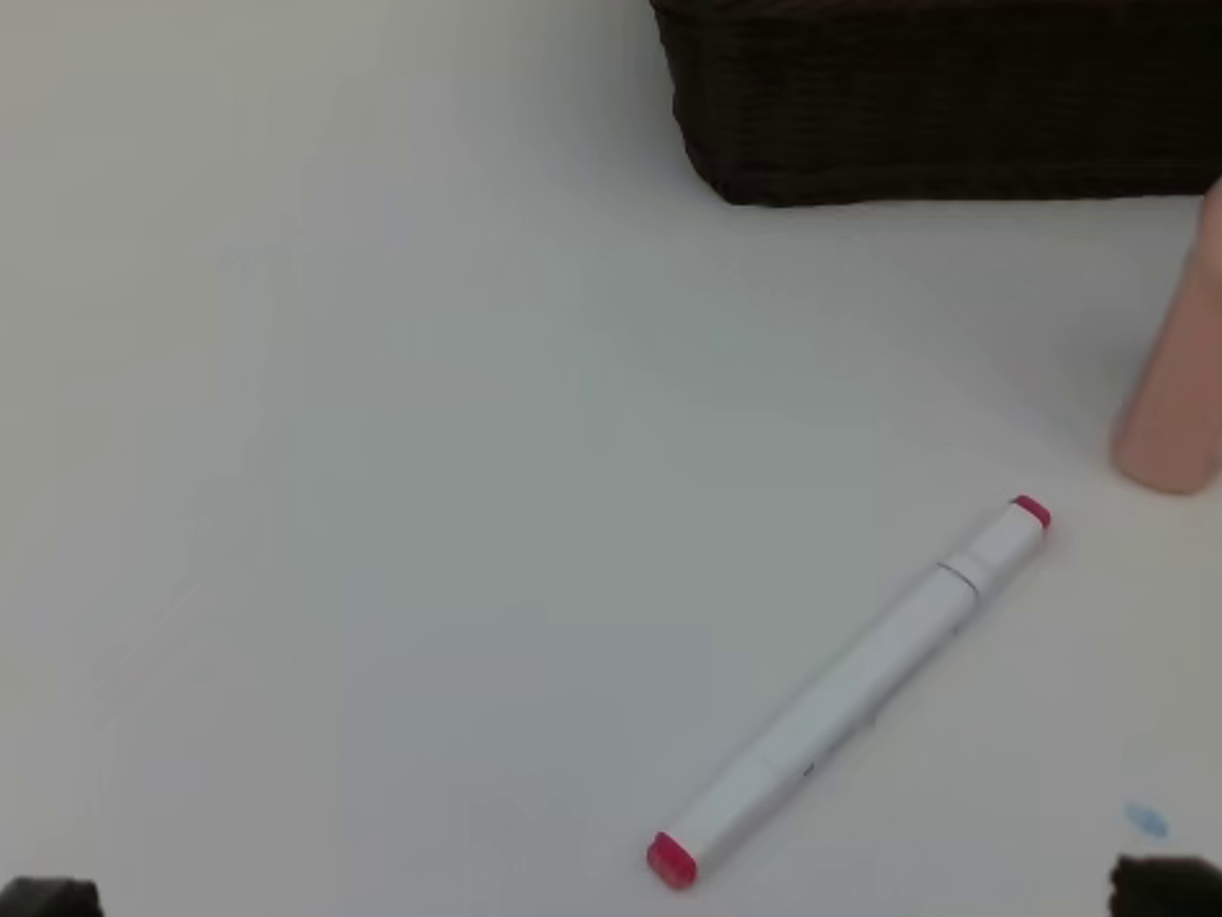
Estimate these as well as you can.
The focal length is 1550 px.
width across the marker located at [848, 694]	17 mm.
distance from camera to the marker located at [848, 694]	419 mm.
